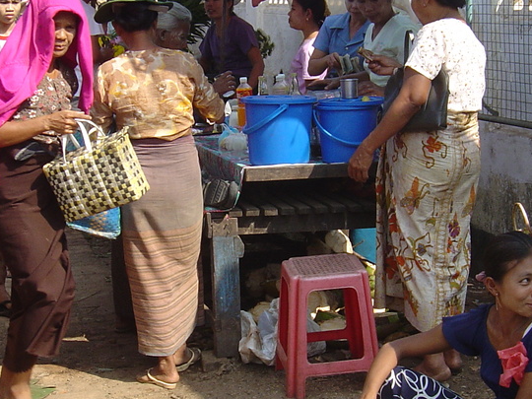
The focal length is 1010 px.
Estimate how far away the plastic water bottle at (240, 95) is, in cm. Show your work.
Endpoints: (241, 76), (241, 129)
Actual size ≈ 36.2 cm
Size in pixels = 129 - 76 = 53 px
Distance from the camera = focal length * actual size / size in pixels = 1010 * 36.2 / 53 = 689.8 cm
